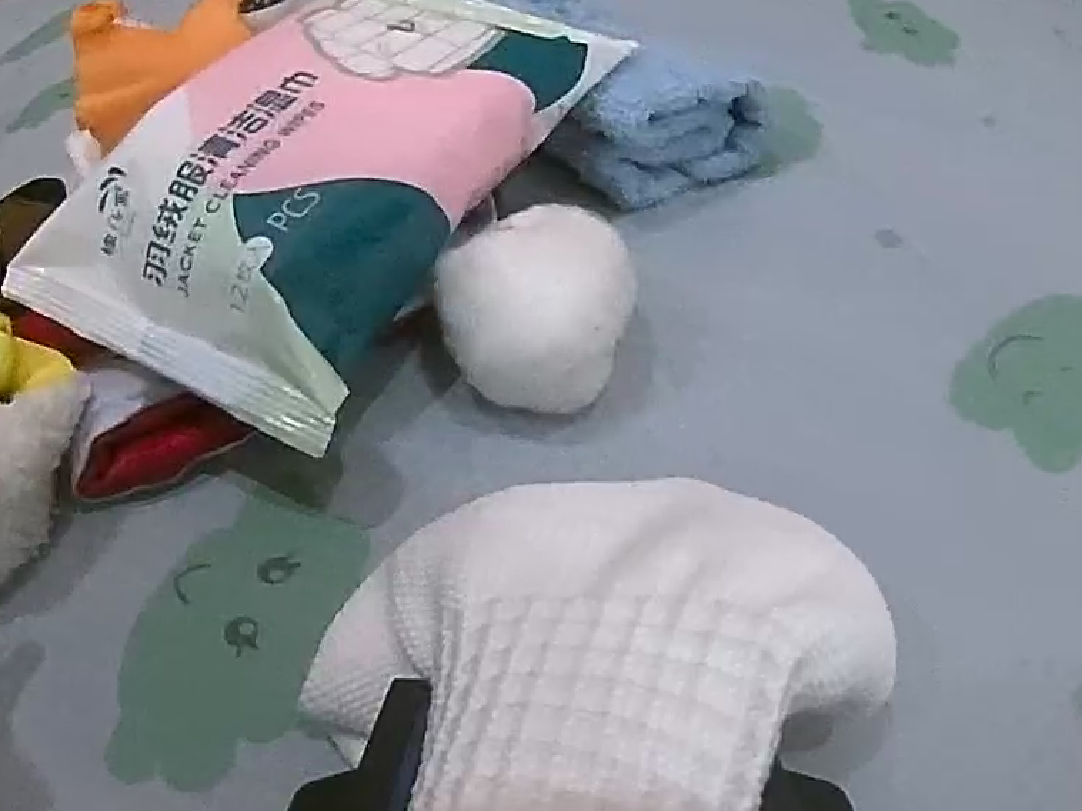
Question: In a horizontally flipped copy of this photo, which side of the orange toy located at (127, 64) would the fluffy white sock located at (531, 297) be on: left or right?
Answer: Left

Question: To hold on to the orange toy for as long as possible while panning, which way should the camera go, right or left?
Answer: Left

